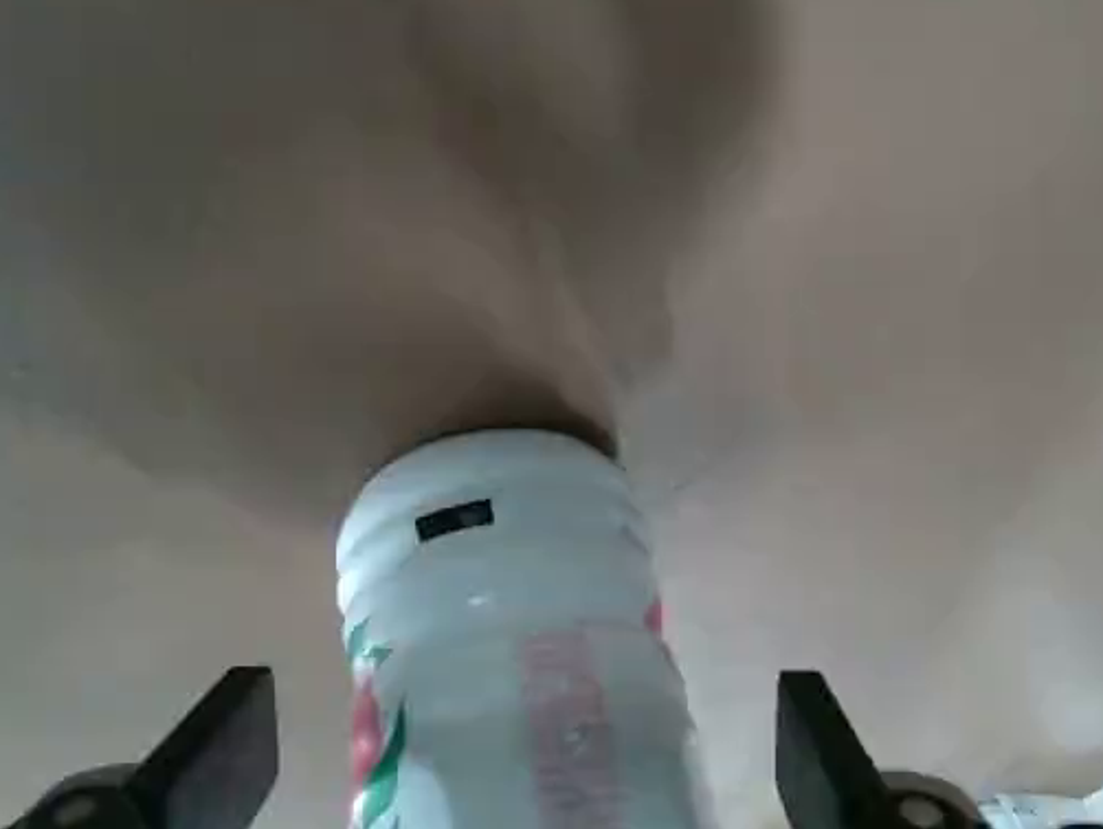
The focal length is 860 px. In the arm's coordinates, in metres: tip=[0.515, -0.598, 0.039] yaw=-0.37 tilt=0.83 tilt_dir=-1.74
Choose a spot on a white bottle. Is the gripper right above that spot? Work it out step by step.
White bottle: pixel (526, 779)
Going straight down, the gripper lands at: (497, 482)
Offset right in the image: about -0.003 m
Offset up in the image: about 0.021 m (measured parallel to the ground, though from here the point appears below the landing spot)
Image right, in the arm's axes = (cos(yaw), sin(yaw)) = (cos(-0.37), sin(-0.37)) = (0.932, -0.362)
Image up, in the arm's axes = (-sin(yaw), cos(yaw)) = (0.362, 0.932)
Move = offset right * image right + offset up * image up = -0.003 * (0.932, -0.362) + 0.021 * (0.362, 0.932) = (0.005, 0.021) m
Target = tip + move = (0.515, -0.598) + (0.005, 0.021) = (0.520, -0.577) m
Length of the move = sqrt(0.005^2 + 0.021^2) = 0.022 m
Lined up (within 0.02 m)? 0.022 >= 0.02, so no
